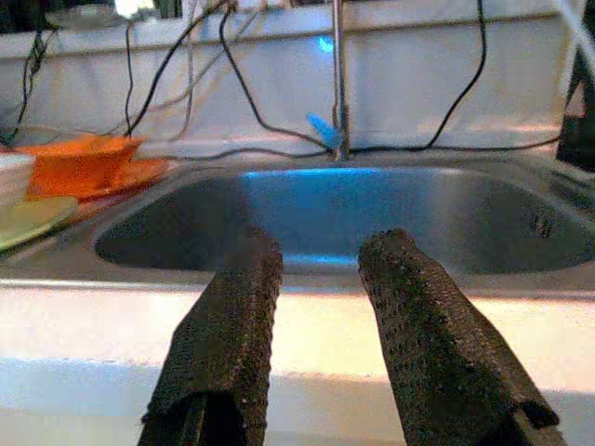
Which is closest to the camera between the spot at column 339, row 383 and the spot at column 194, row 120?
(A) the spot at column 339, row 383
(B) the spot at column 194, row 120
A
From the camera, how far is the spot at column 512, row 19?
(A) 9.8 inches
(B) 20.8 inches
B
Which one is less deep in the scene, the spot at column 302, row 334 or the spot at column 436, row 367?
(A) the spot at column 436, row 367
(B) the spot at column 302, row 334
A
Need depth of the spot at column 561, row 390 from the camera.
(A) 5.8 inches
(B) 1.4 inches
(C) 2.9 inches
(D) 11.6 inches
A
